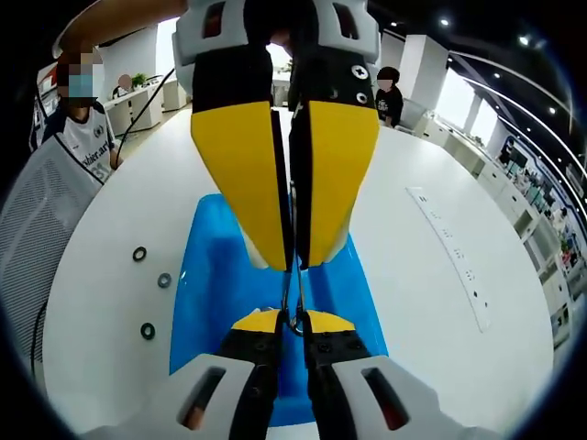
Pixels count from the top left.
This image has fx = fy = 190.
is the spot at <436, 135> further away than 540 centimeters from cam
nope
